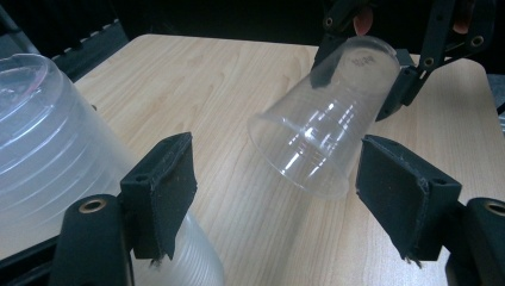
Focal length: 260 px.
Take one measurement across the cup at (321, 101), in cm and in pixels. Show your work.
Actual size ≈ 10.1 cm
Edge pixels: (288, 178), (348, 40)
Size in the image = √((348 - 288)² + (178 - 40)²) = 150 px
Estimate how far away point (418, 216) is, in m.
0.070
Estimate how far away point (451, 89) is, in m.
0.318
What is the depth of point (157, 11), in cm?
124.3
